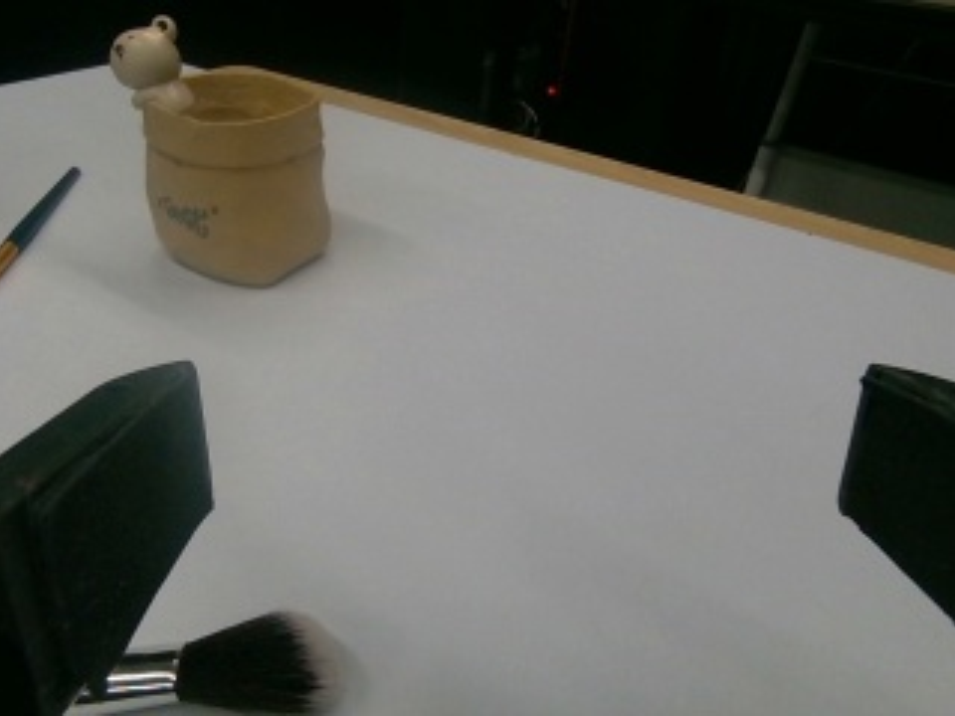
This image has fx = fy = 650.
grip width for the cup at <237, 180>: 7.7 centimetres.
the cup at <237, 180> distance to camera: 26.8 centimetres.
